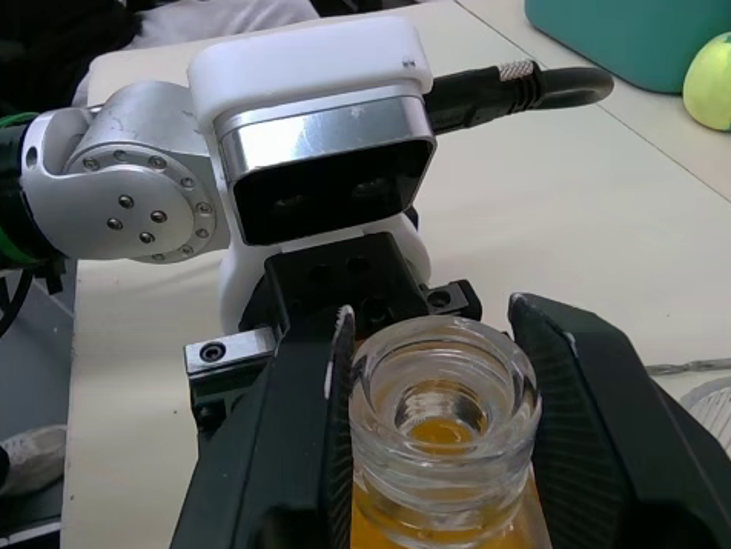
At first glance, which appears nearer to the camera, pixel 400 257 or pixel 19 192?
pixel 400 257

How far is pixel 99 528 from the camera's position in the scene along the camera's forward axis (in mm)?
230

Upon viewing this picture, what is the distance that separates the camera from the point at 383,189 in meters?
0.129

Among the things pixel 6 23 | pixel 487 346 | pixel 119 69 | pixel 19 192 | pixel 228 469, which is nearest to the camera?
pixel 228 469

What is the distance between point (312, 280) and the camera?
0.485ft

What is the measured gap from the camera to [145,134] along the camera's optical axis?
0.676ft

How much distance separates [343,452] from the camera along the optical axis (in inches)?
2.80

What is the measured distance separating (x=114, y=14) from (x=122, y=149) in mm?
1036

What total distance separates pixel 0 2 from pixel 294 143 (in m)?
1.129

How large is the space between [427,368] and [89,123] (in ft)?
0.624

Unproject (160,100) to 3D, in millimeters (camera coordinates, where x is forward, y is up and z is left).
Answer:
(221, 64, 75)

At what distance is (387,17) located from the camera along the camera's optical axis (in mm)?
115

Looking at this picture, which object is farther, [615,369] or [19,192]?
[19,192]

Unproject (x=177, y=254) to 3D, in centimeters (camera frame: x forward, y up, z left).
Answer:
(23.7, 0.8, 7.4)

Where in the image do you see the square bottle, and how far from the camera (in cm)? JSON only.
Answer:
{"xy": [439, 408], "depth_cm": 8.9}

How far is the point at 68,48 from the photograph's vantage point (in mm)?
1014

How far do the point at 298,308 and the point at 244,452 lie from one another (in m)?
0.079

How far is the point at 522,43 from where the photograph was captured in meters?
0.576
